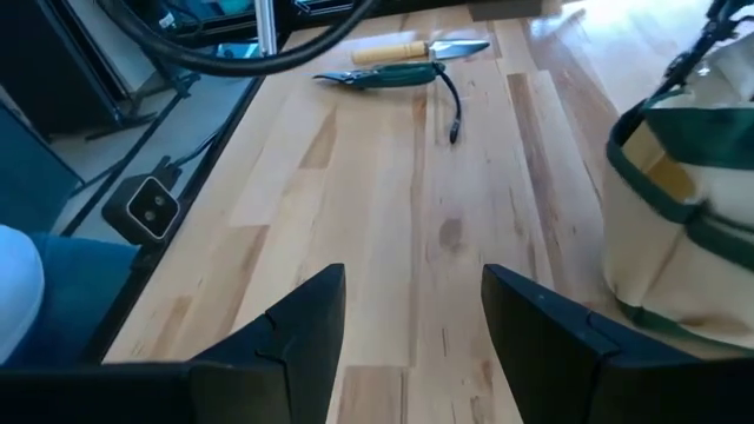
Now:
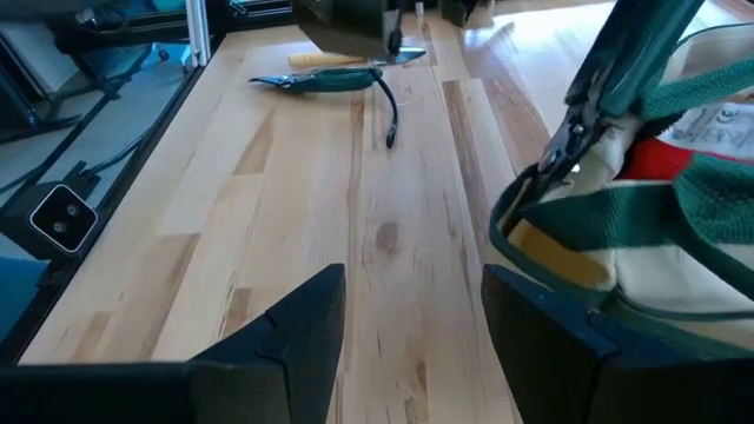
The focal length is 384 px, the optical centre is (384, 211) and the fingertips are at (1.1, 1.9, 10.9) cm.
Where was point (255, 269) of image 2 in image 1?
[320, 261]
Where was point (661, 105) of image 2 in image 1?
out of view
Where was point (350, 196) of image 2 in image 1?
[413, 191]
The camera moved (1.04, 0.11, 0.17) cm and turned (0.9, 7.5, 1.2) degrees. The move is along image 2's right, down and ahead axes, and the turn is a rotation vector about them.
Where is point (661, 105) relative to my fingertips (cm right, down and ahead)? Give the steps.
Same point in image 1: out of view, so can't triangulate
Depth ≈ 13.7 cm
Right of the camera = (x - centre x) * depth / focal length = (661 - 384) * 13.7 / 384 = 9.9 cm
Down from the camera = (y - centre y) * depth / focal length = (105 - 211) * 13.7 / 384 = -3.8 cm
From the fingertips = (right, down, depth) - fingertips = (9.9, -3.8, 13.7) - (1.1, 1.9, 10.9) = (8.8, -5.7, 2.8) cm
Is that point where the fingertips would close? no
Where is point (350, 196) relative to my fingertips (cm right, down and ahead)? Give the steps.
Same point in image 1: (413, 191)
Lens distortion: small
With the camera's turn undone = (413, 191) rotated by (-0.9, -7.5, -1.2) degrees = (362, 197)
Parallax in x = 362 - 350 = 12 px
Pixels from centre = 362 - 384 = -22 px
Depth = (focal length * move right - pixels from centre * move ahead) / parallax = (384 * 1.04 - (-22) * 0.17) / 12 = (399.36 - (-3.74)) / 12 = 403.1 / 12 = 33.6 cm
Right of the camera = (x - centre x) * depth / focal length = (350 - 384) * 33.6 / 384 = -3.0 cm
Down from the camera = (y - centre y) * depth / focal length = (196 - 211) * 33.6 / 384 = -1.3 cm
From the fingertips = (right, down, depth) - fingertips = (-3.0, -1.3, 33.6) - (1.1, 1.9, 10.9) = (-4.1, -3.2, 22.7) cm
Is that point where the fingertips would close? no
